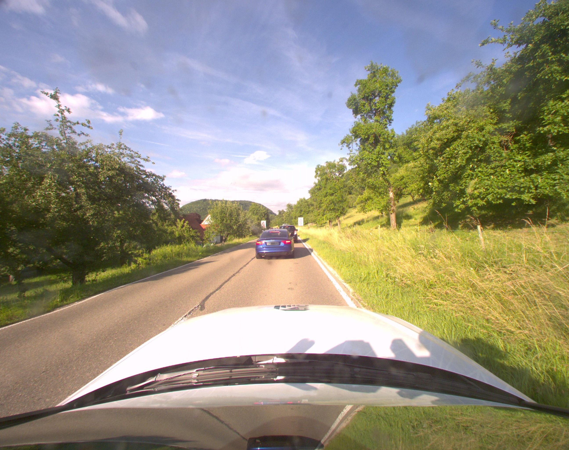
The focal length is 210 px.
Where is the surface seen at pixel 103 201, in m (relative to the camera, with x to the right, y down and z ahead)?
(-9.45, -1.14, 10.86)

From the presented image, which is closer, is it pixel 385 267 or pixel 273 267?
pixel 385 267

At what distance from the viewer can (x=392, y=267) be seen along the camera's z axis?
5.05 m

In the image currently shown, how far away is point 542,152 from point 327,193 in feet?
61.8

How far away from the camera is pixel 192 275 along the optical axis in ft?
22.9

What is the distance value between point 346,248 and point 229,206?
73.9 ft

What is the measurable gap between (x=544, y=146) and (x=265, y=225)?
1983 inches

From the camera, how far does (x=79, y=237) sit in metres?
9.20

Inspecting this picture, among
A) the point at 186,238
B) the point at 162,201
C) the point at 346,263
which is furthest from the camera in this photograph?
the point at 186,238

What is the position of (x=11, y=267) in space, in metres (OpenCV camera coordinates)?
(-8.95, 1.39, 6.88)

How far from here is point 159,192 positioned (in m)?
11.1

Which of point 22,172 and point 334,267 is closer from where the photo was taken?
point 334,267

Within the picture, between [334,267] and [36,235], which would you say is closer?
[334,267]

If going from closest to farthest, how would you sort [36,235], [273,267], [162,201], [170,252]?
[273,267]
[36,235]
[162,201]
[170,252]

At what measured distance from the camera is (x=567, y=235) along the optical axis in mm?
5831

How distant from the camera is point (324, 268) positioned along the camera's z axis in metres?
7.49

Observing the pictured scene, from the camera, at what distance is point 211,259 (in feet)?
35.8

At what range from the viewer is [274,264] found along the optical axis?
860 cm

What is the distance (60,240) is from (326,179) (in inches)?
989

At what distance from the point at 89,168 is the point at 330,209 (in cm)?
2147

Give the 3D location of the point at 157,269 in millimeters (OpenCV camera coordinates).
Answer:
(-5116, 1760, 8320)

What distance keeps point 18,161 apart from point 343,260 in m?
12.5

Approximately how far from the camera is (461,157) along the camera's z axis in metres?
6.43
